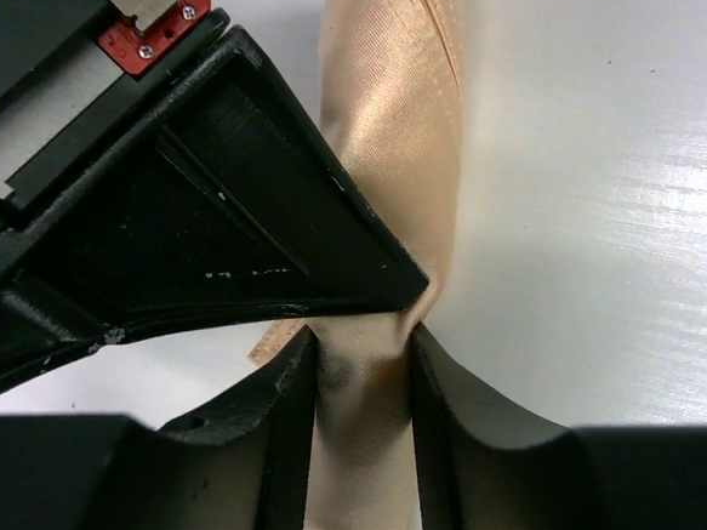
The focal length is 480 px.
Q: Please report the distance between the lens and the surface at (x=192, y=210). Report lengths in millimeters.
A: It's about 97 millimeters away.
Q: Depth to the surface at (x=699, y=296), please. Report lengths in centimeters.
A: The camera is 11.7 centimeters from the surface at (x=699, y=296).
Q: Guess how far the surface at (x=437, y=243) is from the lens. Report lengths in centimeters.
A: Roughly 13.5 centimeters from the viewpoint.
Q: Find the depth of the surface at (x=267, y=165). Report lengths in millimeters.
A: About 102 millimeters from the camera.
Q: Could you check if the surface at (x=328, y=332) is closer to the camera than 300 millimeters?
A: Yes.
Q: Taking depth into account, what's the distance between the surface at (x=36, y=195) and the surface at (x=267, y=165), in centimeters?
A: Looks like 4.2 centimeters.
